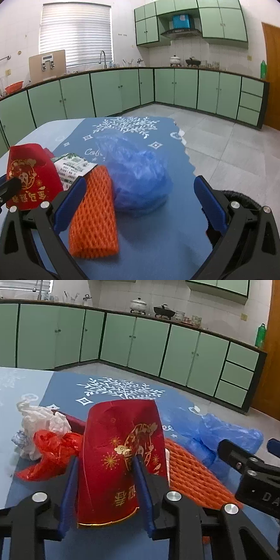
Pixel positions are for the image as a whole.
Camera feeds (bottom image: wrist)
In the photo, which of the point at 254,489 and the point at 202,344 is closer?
the point at 254,489

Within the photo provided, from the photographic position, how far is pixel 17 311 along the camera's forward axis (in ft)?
3.99

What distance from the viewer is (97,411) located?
117mm

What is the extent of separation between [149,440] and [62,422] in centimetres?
9.4

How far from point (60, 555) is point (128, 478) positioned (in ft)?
0.29

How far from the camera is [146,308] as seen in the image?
2.53 m

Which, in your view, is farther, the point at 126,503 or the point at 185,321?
the point at 185,321

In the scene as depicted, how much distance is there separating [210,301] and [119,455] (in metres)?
2.81

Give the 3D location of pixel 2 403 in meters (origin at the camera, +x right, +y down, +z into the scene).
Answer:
(-0.235, -0.026, 0.273)

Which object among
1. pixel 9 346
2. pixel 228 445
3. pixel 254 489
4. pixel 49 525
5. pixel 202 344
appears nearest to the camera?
pixel 49 525

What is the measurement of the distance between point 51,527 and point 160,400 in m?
0.40

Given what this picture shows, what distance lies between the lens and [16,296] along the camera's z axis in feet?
4.00

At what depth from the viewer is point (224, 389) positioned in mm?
2085

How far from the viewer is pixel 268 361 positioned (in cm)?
214.6

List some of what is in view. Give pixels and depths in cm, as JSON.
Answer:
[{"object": "crumpled red paper cup", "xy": [122, 434], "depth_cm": 12.2}, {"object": "red plastic wrapper", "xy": [51, 451], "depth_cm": 13.4}]

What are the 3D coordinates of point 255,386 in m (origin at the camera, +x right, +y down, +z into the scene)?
(1.329, -0.351, 1.910)

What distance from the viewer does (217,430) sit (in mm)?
204

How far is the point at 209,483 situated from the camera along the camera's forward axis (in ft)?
0.60
